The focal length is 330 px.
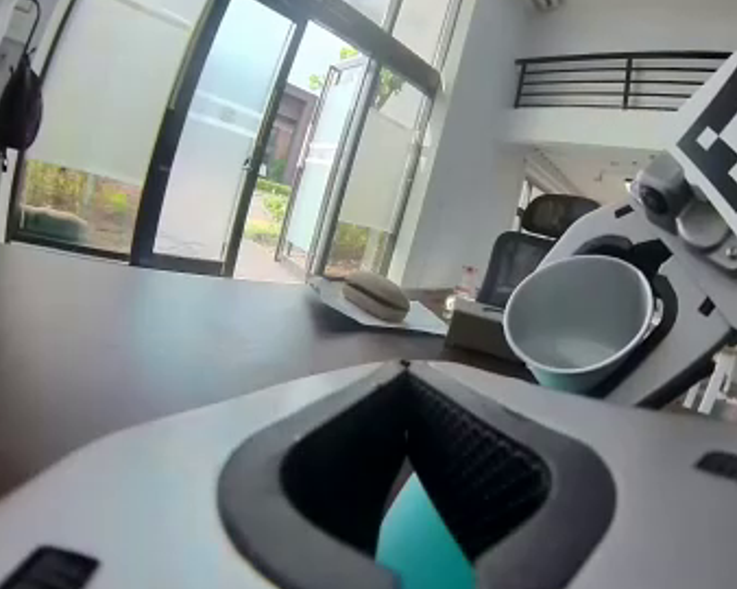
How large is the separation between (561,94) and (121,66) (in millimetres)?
4633

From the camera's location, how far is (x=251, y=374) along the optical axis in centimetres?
36.4

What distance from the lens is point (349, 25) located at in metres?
2.32

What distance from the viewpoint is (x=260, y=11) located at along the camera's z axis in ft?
6.34

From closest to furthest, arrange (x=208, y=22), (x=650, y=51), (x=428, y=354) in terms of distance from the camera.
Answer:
(x=428, y=354)
(x=208, y=22)
(x=650, y=51)

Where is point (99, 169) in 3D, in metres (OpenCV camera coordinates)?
(-1.901, -0.737, 1.850)

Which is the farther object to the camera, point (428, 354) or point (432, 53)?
point (432, 53)

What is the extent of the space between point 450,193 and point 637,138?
7.360 ft

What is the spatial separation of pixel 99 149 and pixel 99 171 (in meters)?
0.15

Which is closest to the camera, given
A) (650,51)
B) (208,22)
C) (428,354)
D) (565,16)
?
(428,354)

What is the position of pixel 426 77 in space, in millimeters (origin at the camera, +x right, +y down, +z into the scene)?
(620, -2347, 3018)

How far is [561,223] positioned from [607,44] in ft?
12.44

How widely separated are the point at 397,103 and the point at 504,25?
207.7 centimetres

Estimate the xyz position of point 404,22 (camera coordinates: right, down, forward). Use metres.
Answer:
(0.345, -2.834, 2.670)

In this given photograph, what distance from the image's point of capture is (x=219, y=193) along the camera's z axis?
2436 mm

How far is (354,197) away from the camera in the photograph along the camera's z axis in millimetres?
3202

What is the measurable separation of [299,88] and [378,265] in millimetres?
2080

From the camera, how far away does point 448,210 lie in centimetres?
369.0

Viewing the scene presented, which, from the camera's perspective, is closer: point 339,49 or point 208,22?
point 208,22

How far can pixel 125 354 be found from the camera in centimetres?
30.9

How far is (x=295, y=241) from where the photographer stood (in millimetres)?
3308

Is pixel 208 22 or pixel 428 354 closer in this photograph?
pixel 428 354

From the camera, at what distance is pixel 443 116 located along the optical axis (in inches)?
123.53
